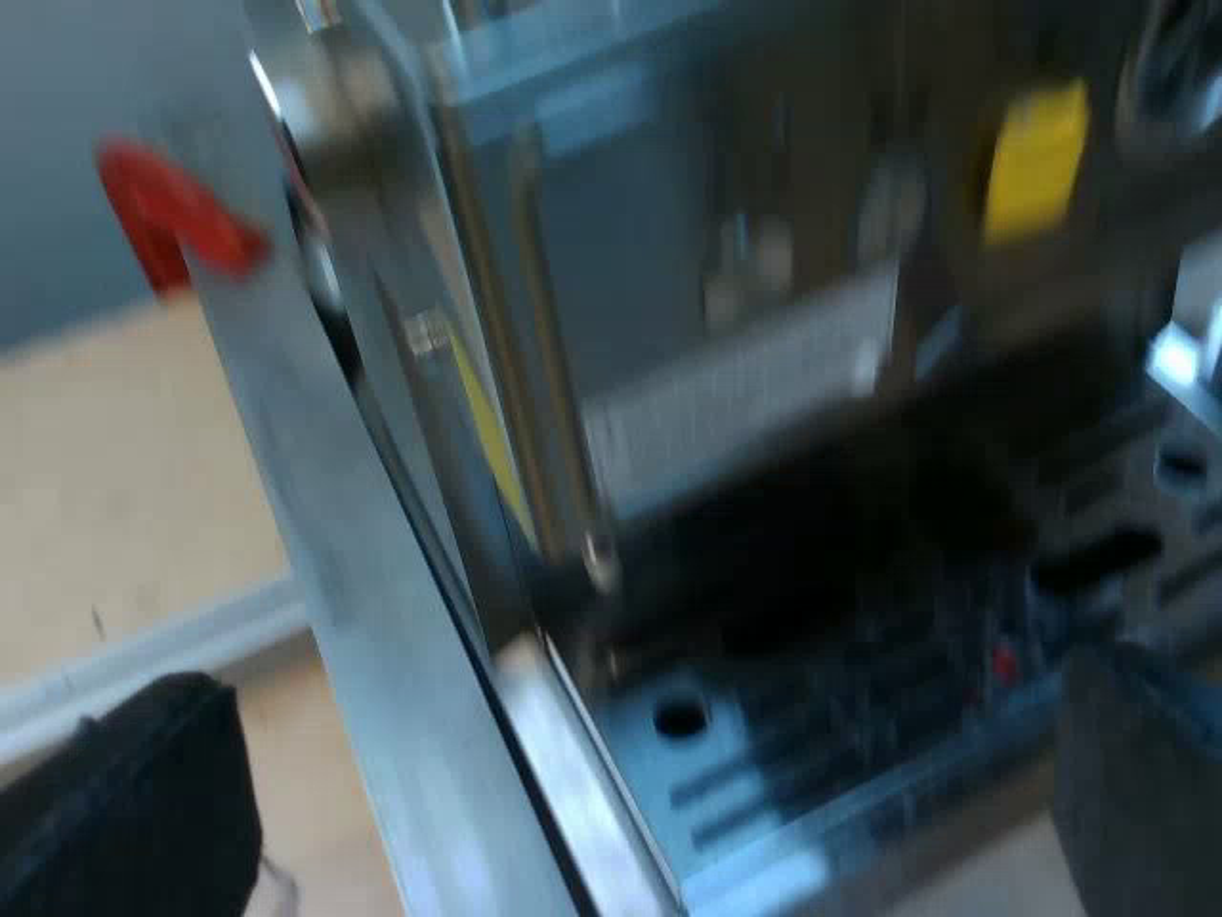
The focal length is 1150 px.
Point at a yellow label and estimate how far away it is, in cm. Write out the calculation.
Position in the image: (1037, 157)
Edges: (1020, 240), (1050, 90)
Size in pixels = sqrt((1050 - 1020)^2 + (240 - 90)^2) = 153 px
True size ≈ 3.2 cm
Distance = focal length * true size / size in pixels = 1150 * 3.2 / 153 = 24.1 cm
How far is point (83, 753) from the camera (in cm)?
9.4
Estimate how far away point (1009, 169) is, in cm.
23.0
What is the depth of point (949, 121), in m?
0.212
